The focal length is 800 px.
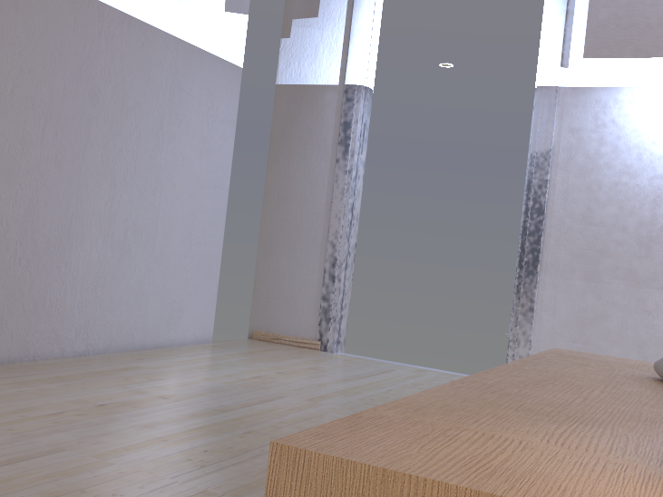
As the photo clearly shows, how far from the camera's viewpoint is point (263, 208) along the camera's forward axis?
4.11m

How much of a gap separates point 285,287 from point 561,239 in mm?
1368

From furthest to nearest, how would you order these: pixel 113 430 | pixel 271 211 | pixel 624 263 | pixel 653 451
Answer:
pixel 271 211
pixel 624 263
pixel 113 430
pixel 653 451

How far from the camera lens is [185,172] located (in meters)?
3.49

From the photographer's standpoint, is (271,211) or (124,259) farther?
(271,211)

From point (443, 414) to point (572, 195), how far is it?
261 centimetres

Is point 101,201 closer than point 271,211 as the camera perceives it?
Yes

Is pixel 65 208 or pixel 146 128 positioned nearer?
pixel 65 208

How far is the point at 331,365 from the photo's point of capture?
3.47 metres

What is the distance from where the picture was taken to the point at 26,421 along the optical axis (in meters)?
1.97

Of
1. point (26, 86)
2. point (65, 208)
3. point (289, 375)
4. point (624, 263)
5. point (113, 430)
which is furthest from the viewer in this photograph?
point (624, 263)

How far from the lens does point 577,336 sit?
341 centimetres

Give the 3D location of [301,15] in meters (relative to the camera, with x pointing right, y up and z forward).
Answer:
(-0.15, 1.18, 4.07)

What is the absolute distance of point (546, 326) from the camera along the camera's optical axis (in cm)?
347

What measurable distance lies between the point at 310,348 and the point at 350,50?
1.47 m

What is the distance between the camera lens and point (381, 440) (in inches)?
33.4

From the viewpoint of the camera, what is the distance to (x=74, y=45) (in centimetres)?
284

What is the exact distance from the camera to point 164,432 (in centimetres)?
201

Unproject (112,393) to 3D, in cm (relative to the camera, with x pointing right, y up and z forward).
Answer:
(-66, -43, 241)

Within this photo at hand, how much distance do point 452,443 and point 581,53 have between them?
2949 millimetres

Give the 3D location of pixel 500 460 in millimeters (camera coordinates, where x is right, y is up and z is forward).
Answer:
(171, -215, 819)

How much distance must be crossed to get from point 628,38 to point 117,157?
205 cm

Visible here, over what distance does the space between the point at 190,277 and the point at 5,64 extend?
1.32m
